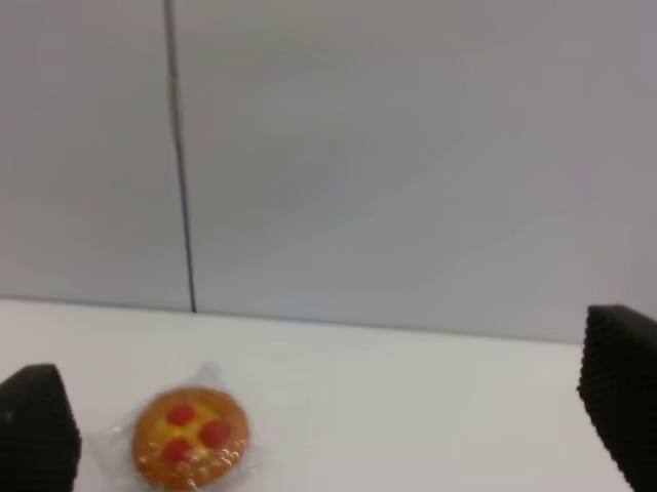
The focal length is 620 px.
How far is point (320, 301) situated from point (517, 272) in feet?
0.544

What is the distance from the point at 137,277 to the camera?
1.705 feet

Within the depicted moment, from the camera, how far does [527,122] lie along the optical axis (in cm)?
42.0

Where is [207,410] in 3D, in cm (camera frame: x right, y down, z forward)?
(-8.3, 11.2, 43.3)

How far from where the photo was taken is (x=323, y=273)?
1.691 ft

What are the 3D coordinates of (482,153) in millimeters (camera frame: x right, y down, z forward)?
(110, -68, 437)

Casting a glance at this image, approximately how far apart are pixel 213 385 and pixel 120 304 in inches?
4.79

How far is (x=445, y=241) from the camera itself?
19.13 inches

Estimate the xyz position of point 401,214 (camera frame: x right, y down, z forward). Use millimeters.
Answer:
(58, -27, 474)

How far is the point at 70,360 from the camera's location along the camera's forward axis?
49.1cm

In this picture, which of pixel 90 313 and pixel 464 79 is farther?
pixel 90 313

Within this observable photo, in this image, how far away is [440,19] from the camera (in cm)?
38.0

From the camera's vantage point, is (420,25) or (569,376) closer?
(420,25)

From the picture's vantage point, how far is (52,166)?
1.514ft

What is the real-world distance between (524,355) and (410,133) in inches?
9.05

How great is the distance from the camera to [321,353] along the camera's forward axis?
1.707 ft

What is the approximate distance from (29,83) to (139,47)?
8.5 cm

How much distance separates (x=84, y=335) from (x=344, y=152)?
0.262m

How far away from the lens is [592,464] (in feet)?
1.501

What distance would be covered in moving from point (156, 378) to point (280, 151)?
20.3cm
